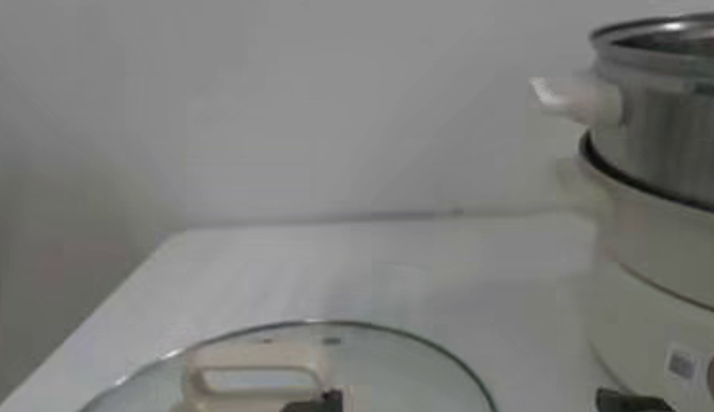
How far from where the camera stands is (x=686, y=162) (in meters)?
0.302

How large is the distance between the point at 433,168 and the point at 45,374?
42.5 centimetres

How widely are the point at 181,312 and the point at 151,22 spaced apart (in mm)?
315

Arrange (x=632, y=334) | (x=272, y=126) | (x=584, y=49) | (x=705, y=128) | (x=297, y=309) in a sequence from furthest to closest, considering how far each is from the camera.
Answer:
(x=272, y=126) → (x=584, y=49) → (x=297, y=309) → (x=632, y=334) → (x=705, y=128)

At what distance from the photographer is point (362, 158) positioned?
0.725m

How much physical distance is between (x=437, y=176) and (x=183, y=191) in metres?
0.295

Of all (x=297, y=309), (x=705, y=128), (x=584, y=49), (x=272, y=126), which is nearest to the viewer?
(x=705, y=128)

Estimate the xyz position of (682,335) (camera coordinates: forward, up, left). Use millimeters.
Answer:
(327, -71, -179)

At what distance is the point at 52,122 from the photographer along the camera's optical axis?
29.76 inches

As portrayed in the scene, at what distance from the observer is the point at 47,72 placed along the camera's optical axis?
2.418ft

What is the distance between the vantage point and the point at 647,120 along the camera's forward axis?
323 millimetres

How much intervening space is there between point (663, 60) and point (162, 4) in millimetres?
538

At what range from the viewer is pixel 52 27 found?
718 mm

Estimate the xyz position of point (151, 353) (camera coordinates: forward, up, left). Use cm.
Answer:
(52.1, -11.8, 16.3)

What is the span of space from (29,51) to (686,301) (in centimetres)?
69.6

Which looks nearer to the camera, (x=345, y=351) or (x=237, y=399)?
(x=237, y=399)

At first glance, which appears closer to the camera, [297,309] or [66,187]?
[297,309]

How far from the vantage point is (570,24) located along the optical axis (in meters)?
0.645

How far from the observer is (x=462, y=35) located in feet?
2.183

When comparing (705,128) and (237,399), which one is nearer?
(705,128)

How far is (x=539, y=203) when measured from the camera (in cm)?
71.4

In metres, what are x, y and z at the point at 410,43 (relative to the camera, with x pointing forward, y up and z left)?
(0.675, 0.168, -0.058)

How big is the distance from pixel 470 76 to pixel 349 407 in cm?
39.7
